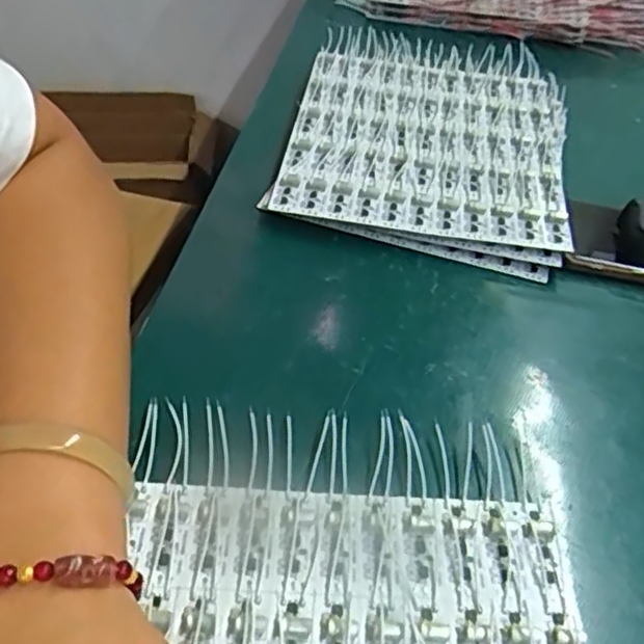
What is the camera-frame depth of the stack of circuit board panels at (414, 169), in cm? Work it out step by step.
Opposite edges: (278, 168), (573, 246)
Physical size across the view ≈ 24.2 cm
Apparent size = sqrt((573 - 278)^2 + (246 - 168)^2) = 305 px
Focal length ≈ 690 px
Distance = focal length * physical size / apparent size = 690 * 24.2 / 305 = 54.7 cm
